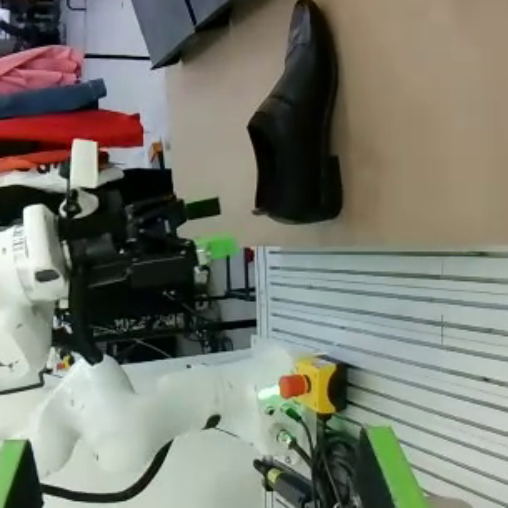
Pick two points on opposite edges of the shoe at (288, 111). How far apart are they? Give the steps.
Actual size ≈ 9.4 cm
Edge pixels: (254, 113), (333, 110)
Size in pixels = √((333 − 254)² + (113 − 110)²) = 79 px
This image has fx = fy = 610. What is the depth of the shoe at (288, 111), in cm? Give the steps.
Distance from the camera = focal length × actual size ÷ size in pixels = 610 × 9.4 ÷ 79 = 72.6 cm
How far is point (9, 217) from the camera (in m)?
2.082
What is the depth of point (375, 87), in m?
0.620
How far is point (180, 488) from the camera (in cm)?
209.9
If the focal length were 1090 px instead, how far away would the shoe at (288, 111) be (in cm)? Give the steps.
Distance from the camera = focal length × actual size ÷ size in pixels = 1090 × 9.4 ÷ 79 = 129.7 cm
